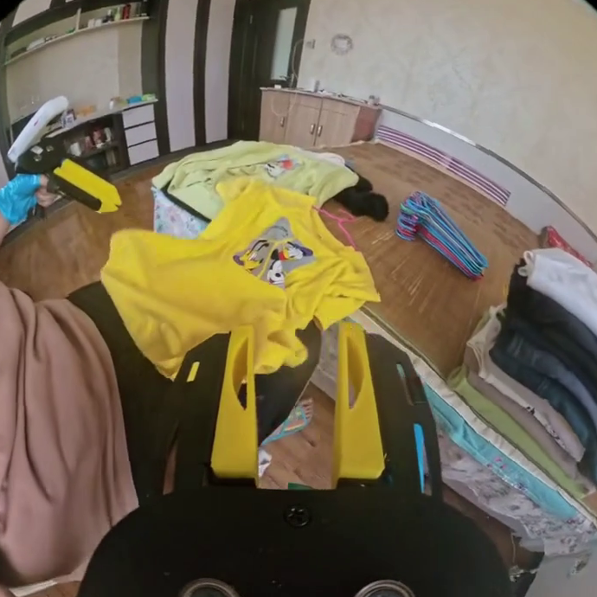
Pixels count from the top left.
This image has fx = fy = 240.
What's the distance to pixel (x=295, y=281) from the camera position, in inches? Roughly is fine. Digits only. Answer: 22
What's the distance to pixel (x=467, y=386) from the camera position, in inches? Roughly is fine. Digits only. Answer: 16
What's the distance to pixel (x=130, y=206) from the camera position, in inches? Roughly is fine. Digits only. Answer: 74
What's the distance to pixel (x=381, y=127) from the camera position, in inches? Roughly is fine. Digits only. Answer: 79
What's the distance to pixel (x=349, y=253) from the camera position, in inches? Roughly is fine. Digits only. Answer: 26
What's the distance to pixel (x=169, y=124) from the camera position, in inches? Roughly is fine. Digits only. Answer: 94
